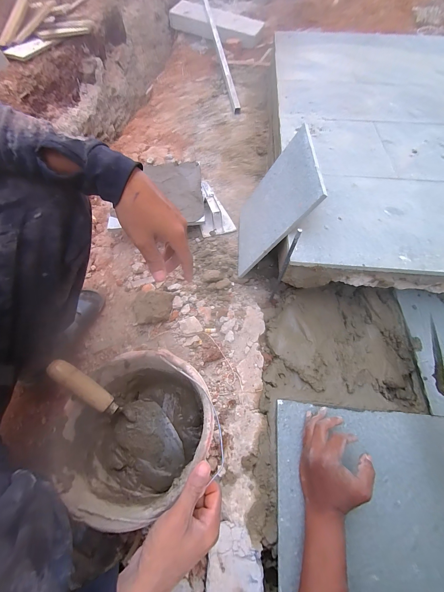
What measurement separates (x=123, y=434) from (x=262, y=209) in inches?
24.01

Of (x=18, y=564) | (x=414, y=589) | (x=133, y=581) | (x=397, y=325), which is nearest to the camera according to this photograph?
(x=18, y=564)

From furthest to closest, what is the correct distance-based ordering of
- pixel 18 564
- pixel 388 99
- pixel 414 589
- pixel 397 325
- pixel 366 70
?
pixel 366 70 > pixel 388 99 > pixel 397 325 > pixel 414 589 > pixel 18 564

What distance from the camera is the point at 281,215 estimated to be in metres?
0.559

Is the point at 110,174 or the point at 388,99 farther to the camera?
the point at 388,99

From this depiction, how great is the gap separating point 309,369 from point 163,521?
36.9 cm

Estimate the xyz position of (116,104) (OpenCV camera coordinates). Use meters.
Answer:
(-0.902, -1.628, 2.072)

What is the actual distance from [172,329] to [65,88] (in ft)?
6.584

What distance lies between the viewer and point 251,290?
2.198 ft

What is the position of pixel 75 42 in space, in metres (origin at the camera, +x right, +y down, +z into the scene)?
(-0.969, -1.683, 1.614)

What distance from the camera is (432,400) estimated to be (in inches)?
19.36

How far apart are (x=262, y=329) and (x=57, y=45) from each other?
2194mm

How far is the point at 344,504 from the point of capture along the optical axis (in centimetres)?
36.6

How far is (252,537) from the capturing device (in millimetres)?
395

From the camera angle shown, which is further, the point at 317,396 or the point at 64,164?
the point at 317,396

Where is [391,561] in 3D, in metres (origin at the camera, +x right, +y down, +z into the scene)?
(0.265, 0.415, 0.380)

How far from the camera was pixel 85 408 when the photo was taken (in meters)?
0.429

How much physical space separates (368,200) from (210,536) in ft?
2.294

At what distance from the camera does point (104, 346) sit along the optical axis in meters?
0.615

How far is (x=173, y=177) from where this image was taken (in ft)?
2.713

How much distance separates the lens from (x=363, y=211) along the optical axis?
22.50 inches

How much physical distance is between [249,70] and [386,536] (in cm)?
197.8

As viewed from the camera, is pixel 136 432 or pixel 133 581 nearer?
pixel 133 581
